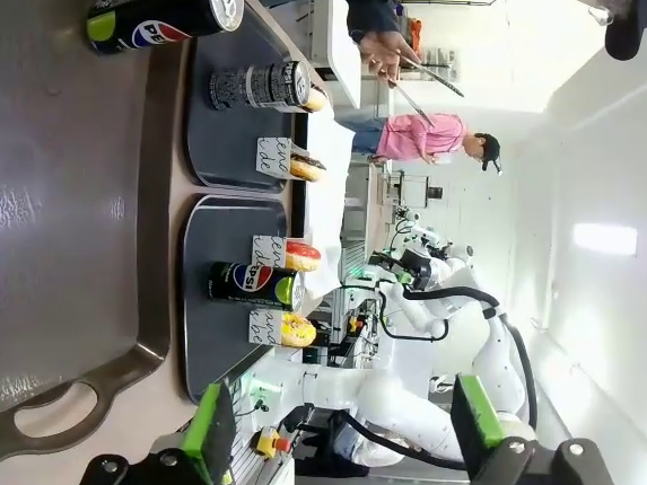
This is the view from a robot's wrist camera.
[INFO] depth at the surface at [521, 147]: 414 cm.
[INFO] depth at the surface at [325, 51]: 112 cm.
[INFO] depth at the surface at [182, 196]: 42 cm.
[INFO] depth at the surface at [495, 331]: 94 cm.
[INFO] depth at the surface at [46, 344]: 25 cm.
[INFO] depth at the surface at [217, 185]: 49 cm.
